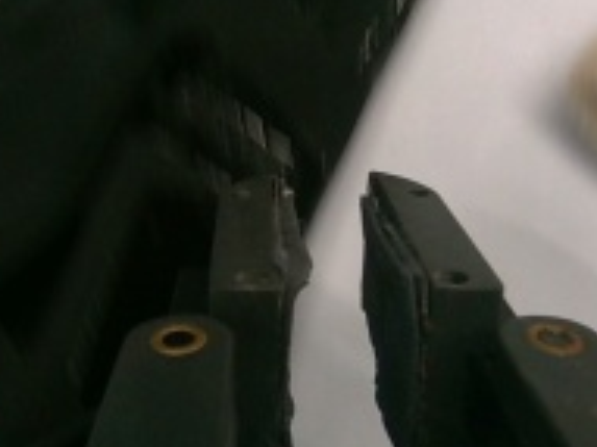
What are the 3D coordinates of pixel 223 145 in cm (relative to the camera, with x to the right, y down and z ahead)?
(-1.5, -1.5, 13.2)

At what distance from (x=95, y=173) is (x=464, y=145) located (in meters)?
0.082

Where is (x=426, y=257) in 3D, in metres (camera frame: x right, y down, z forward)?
(0.014, 0.004, 0.078)

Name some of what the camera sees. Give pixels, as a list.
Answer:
- black glove [73,179]

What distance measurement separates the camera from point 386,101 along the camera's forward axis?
0.522ft

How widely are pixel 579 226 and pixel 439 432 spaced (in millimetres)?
85

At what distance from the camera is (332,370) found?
136mm

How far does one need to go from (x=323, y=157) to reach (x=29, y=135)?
0.057 meters

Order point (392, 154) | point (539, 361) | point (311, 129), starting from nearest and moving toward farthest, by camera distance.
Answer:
point (539, 361), point (311, 129), point (392, 154)

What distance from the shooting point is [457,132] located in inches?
6.13

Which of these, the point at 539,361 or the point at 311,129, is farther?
the point at 311,129

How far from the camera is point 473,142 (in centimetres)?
15.5

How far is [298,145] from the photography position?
133mm

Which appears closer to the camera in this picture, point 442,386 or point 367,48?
point 442,386

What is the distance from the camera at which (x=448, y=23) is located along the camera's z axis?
0.168 metres

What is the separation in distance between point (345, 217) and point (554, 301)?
0.148ft

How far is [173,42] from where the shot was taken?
5.35 inches

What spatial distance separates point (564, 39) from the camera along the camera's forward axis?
165 mm
